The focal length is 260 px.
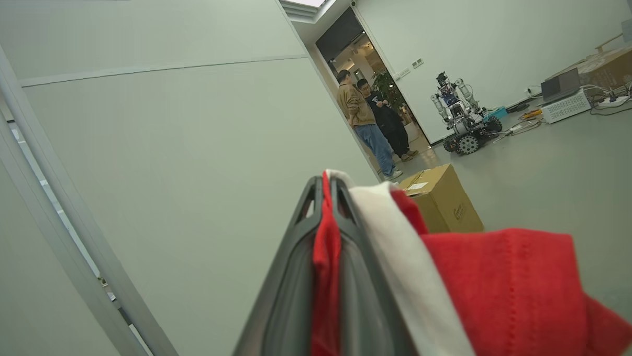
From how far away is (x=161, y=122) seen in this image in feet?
1.910

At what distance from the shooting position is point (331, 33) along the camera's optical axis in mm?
3609

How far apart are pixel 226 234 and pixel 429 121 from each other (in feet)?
10.431

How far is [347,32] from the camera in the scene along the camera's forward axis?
3451 millimetres

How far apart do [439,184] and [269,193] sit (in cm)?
77.6

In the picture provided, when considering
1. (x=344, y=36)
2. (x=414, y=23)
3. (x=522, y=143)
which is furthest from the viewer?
(x=344, y=36)

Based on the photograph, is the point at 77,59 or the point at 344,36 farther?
the point at 344,36

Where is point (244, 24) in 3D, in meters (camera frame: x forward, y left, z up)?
(0.854, 0.246, 0.527)

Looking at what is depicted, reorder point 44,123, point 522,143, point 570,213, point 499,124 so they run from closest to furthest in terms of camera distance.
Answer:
point 44,123, point 570,213, point 522,143, point 499,124

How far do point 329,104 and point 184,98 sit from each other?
21.72 inches

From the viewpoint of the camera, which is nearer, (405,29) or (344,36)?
(405,29)

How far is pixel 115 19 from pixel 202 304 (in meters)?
0.700

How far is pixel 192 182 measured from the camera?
0.590 meters

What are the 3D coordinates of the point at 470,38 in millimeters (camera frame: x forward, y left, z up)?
(2601, -1646, 1480)

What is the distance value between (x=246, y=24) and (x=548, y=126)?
98.27 inches

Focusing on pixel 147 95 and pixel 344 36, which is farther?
pixel 344 36

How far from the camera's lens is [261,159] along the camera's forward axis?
731 mm

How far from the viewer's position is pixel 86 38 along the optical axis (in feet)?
1.749

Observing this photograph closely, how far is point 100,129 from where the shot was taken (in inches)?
19.80

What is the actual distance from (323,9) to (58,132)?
3.642 m

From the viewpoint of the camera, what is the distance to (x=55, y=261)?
0.403 metres

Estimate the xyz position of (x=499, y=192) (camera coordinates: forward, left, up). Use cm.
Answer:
(159.8, -117.7, -9.1)

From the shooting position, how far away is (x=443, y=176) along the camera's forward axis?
1144mm
